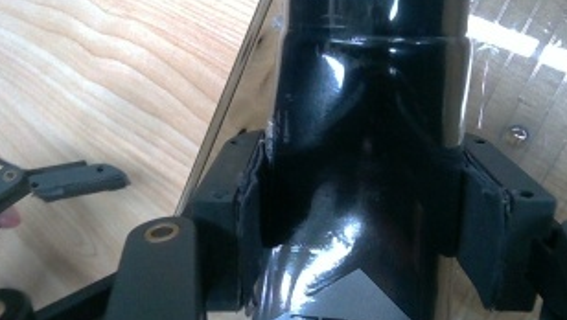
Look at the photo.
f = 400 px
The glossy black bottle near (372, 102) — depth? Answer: Somewhere near 7.3 centimetres.
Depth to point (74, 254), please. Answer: Estimated at 27.2 centimetres.
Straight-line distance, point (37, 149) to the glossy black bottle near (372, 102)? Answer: Approximately 27.5 centimetres.
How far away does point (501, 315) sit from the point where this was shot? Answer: Point (501, 315) sits about 15.2 centimetres away.
